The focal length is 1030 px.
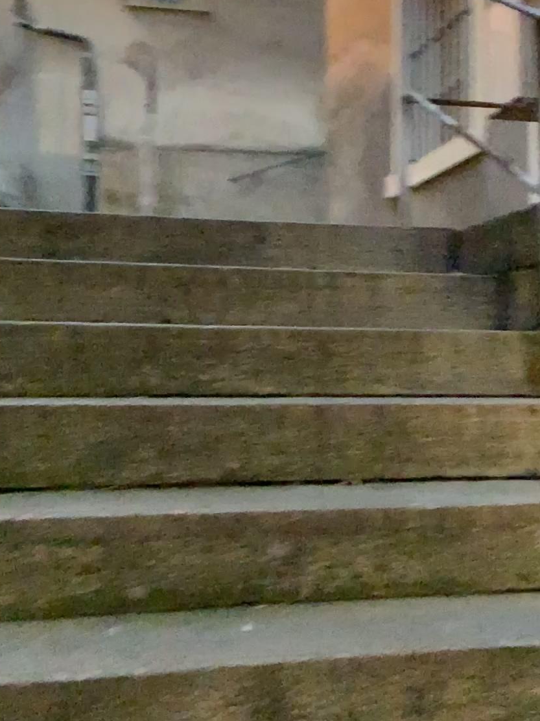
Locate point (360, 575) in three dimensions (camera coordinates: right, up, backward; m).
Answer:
(0.16, -0.37, -1.79)

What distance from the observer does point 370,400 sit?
2200 millimetres

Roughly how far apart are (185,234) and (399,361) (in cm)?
81

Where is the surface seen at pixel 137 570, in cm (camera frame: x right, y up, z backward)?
(-22, -34, -169)

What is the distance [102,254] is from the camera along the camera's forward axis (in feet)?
9.20

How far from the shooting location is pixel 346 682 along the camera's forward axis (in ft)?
4.81

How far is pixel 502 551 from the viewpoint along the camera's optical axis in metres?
1.87

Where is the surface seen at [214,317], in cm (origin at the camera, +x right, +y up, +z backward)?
(-14, 11, -263)

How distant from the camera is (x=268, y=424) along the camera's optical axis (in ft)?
6.91

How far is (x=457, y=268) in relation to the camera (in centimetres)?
288

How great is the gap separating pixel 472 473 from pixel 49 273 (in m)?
1.20

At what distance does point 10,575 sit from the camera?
164 centimetres

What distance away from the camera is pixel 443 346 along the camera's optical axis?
263 centimetres

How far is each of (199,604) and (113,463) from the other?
415 millimetres

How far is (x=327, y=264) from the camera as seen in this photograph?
291 cm
